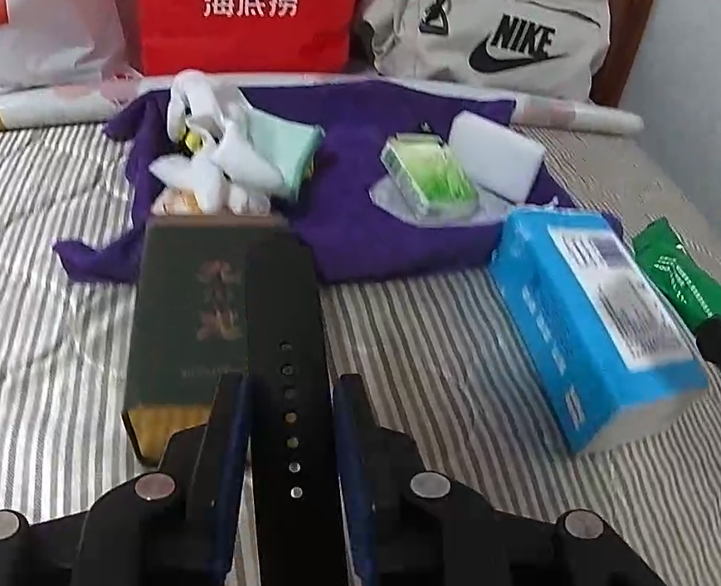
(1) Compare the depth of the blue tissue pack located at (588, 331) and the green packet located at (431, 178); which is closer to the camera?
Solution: The blue tissue pack
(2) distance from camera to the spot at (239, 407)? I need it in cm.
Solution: Around 10.5 cm
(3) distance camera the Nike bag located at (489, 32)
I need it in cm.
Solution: Around 50.6 cm
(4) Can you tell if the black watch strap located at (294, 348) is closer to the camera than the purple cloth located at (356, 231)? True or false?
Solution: True
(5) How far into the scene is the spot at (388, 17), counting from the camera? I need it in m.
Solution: Around 0.511 m
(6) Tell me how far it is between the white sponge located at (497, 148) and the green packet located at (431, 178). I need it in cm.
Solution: Around 7.3 cm
